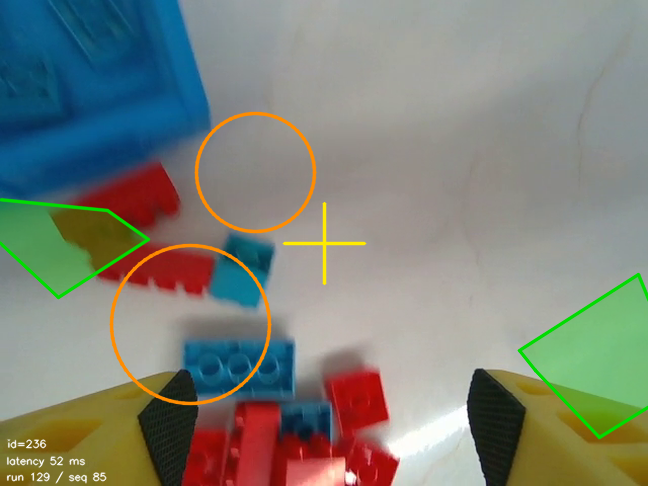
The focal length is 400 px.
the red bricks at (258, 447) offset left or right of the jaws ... 1.5 inches left
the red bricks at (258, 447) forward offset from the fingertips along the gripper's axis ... 2.9 inches
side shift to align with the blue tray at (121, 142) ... 4.4 inches left
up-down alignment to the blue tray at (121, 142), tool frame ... 1.1 inches up
